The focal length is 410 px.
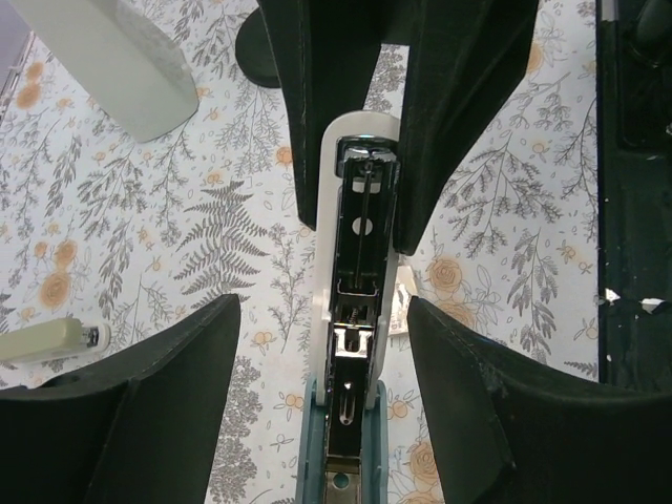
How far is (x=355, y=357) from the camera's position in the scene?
12.8cm

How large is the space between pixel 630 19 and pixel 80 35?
48.4 centimetres

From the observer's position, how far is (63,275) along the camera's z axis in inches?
17.60

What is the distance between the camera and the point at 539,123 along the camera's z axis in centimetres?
36.1

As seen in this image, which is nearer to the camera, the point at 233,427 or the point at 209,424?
the point at 209,424

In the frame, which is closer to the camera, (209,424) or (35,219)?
(209,424)

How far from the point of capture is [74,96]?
1.722ft

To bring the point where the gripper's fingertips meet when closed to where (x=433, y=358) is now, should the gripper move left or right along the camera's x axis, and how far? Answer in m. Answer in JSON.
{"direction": "right", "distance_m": 0.031}

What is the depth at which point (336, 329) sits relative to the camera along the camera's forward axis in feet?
0.420

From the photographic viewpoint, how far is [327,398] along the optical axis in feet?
0.425

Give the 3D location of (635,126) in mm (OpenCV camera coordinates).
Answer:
(256, -108, 339)

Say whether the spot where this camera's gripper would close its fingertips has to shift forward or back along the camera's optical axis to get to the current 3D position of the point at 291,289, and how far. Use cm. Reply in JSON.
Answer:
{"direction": "forward", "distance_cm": 22.7}

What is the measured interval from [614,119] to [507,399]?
0.376 m

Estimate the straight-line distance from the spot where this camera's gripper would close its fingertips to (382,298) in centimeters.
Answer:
3.0

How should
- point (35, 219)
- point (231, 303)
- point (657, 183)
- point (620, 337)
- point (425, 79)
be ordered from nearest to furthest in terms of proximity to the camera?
1. point (425, 79)
2. point (231, 303)
3. point (620, 337)
4. point (657, 183)
5. point (35, 219)

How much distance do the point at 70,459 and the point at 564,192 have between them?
1.229 feet

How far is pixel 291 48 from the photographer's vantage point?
11.5cm

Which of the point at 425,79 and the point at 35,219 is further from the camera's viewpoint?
the point at 35,219

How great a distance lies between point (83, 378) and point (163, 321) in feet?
1.142

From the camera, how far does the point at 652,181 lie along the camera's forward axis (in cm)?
32.6

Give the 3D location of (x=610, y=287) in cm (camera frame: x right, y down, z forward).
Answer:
(21.7, 2.4, 31.3)

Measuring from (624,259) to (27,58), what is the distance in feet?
2.483

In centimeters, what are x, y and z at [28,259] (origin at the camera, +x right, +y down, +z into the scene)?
(-34.3, 0.5, 46.7)

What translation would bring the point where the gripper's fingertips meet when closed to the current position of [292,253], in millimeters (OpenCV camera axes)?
(-32, -20, 236)

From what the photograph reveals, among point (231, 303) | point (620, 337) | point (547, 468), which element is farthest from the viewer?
point (620, 337)

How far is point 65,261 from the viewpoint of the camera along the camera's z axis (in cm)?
45.1

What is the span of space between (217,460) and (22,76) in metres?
0.579
